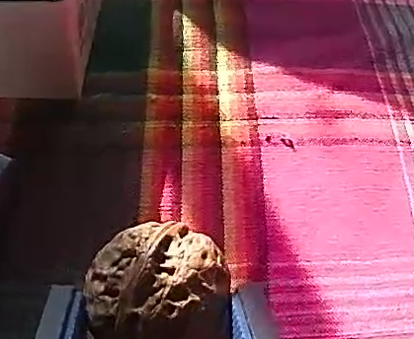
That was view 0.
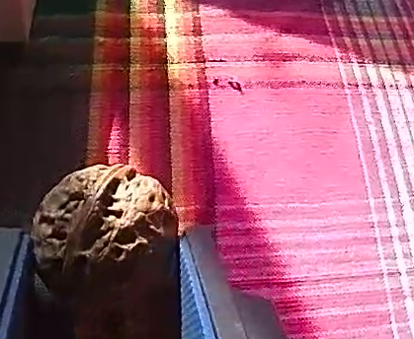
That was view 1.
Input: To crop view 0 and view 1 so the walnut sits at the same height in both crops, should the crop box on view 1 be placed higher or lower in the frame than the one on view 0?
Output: Higher.
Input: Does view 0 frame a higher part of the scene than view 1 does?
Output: Yes.
